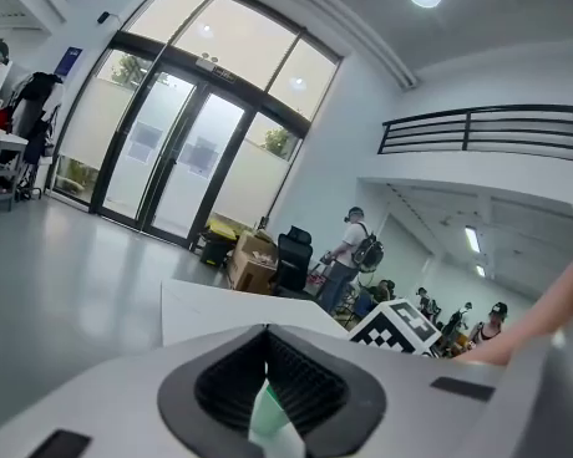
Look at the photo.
Is pixel 323,269 nearer to the camera than the table at 217,308, or the other way round? table at 217,308
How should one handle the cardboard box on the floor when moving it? Support it from beneath with both hands and keep it upright so that nothing falls out.
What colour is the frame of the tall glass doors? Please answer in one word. Black
Please tell me the depth of pixel 94,243 as seen from the camera. [m] 1.44
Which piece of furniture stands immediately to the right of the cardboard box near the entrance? A black office chair
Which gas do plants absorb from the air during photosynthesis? Carbon dioxide
please estimate depth for pixel 405,122
[m] 2.94
